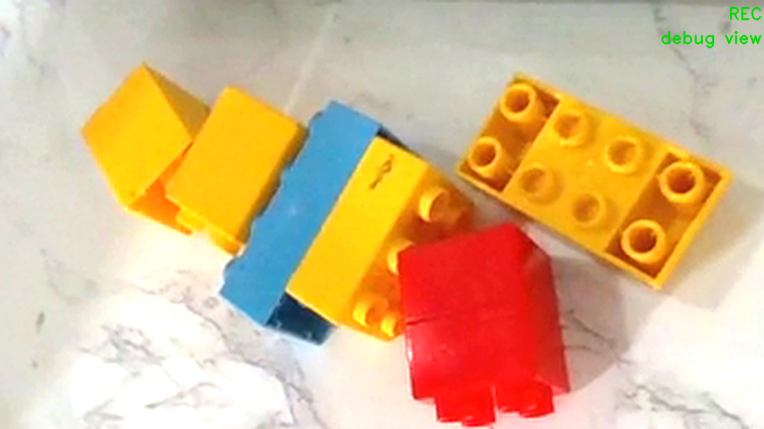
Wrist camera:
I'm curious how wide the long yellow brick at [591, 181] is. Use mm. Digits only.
32
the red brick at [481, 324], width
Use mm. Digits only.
39
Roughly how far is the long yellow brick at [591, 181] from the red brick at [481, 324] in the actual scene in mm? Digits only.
46
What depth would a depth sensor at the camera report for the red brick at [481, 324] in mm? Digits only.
205
